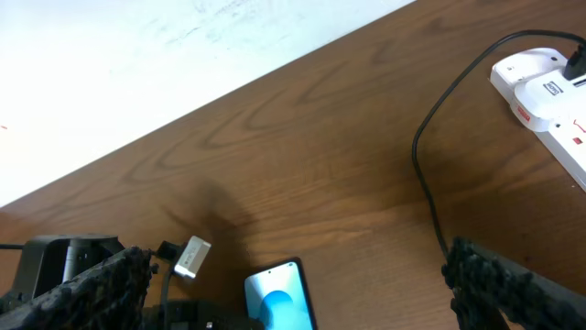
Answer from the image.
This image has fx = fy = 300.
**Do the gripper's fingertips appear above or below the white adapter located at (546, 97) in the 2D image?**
below

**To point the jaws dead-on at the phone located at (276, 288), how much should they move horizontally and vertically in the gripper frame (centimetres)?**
1.8 cm left, 21.5 cm down

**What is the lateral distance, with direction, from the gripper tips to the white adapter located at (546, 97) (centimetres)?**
24.0 cm right

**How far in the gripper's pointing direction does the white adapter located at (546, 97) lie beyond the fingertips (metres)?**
0.208 m

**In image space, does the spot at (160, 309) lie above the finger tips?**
no

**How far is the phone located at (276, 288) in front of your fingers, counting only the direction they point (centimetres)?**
19.2 cm

